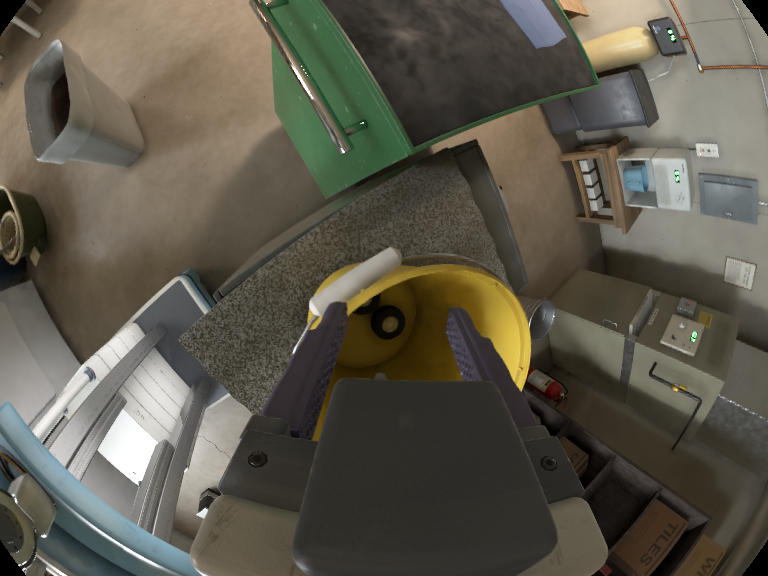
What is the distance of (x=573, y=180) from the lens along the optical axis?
1767 mm

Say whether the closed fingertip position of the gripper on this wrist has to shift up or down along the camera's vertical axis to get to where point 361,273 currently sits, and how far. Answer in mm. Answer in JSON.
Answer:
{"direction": "up", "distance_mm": 30}

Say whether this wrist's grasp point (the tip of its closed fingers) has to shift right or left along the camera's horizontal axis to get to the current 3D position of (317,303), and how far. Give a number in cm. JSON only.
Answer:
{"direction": "left", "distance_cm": 6.2}

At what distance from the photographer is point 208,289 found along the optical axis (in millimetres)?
1127

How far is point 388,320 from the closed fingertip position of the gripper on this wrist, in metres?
0.33

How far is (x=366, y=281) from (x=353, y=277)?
0.037 feet

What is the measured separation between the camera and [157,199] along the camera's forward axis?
0.94 m

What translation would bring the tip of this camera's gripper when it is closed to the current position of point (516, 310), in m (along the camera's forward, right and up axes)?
(0.121, 0.142, -0.008)

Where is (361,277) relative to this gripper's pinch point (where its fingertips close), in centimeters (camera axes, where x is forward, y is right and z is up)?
(5.7, -2.7, 2.6)

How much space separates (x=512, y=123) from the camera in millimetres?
1461

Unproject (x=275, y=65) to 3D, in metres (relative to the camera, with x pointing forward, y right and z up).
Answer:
(0.552, -0.301, 0.618)

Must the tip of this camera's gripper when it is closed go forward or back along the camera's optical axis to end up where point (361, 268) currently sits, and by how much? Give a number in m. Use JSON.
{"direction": "forward", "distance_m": 0.060}

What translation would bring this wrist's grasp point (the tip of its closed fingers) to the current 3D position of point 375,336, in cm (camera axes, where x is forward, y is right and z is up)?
(34.9, -2.4, -7.4)

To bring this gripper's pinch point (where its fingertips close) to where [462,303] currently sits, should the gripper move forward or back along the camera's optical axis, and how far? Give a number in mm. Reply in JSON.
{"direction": "forward", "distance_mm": 215}

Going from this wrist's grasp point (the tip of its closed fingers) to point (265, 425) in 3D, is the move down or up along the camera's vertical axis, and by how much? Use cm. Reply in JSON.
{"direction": "down", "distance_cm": 2.1}

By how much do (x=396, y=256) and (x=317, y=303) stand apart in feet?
0.25

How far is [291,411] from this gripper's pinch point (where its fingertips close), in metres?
0.10

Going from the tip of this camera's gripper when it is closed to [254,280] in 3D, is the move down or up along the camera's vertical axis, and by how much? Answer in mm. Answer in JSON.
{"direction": "up", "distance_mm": 30}

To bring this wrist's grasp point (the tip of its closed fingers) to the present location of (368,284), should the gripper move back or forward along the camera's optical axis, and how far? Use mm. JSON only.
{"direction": "forward", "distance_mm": 62}
